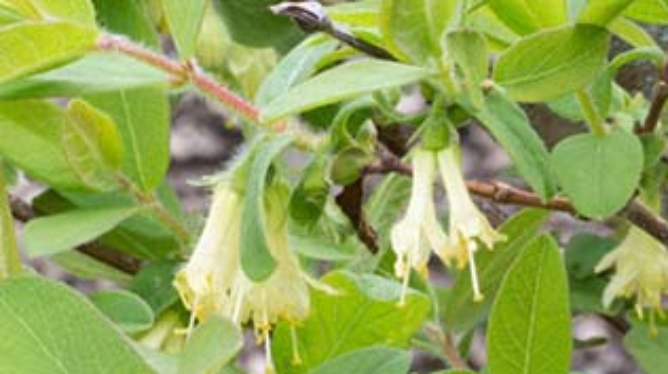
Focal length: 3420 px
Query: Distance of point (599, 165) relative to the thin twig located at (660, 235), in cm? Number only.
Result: 2.2
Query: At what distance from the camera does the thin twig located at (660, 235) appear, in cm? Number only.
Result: 50.4
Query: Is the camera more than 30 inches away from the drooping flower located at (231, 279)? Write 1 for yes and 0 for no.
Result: 0
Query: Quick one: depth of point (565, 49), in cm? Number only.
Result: 47.3
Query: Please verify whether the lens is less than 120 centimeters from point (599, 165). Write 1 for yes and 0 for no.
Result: 1
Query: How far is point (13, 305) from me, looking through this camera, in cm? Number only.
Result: 42.3
